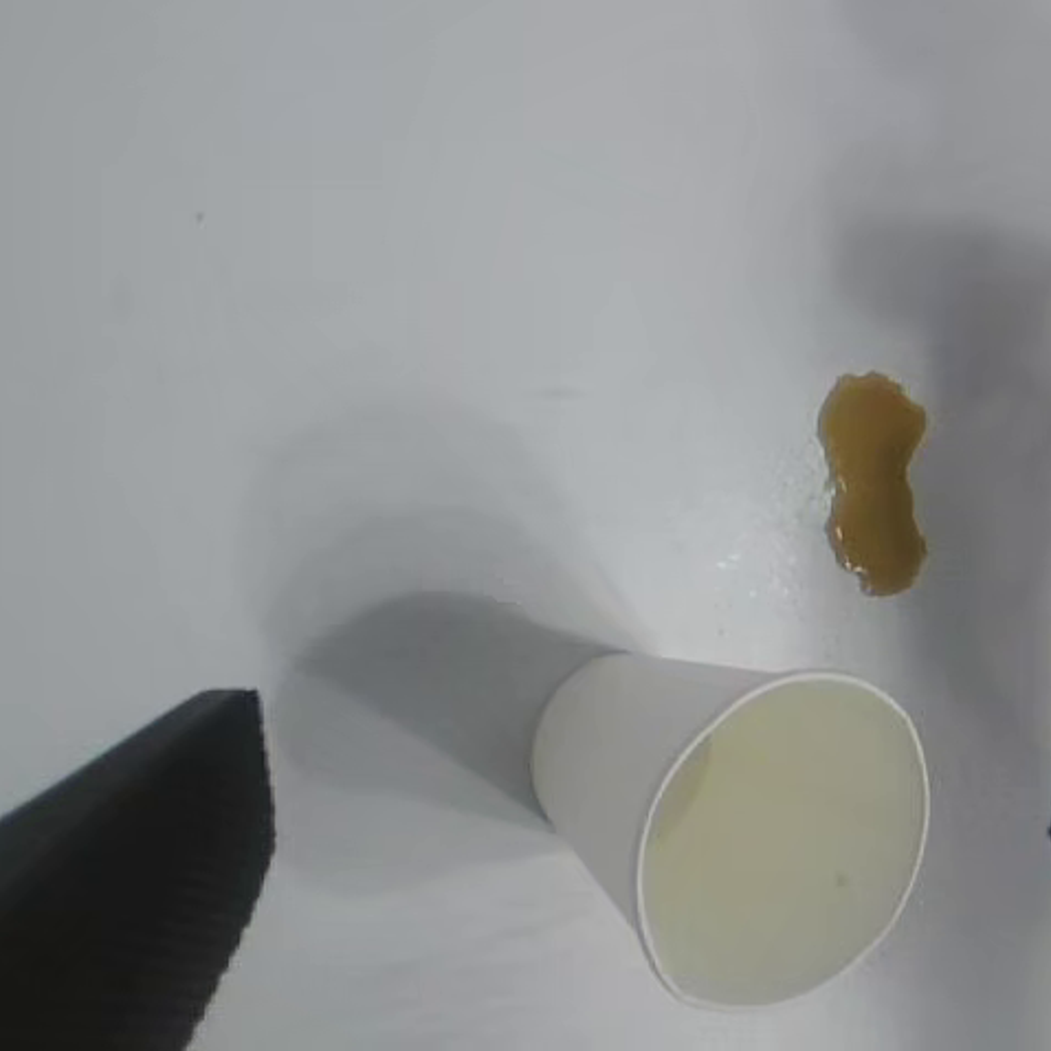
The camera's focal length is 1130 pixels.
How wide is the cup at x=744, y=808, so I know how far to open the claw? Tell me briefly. In reality, the cup at x=744, y=808 is 82 millimetres wide.
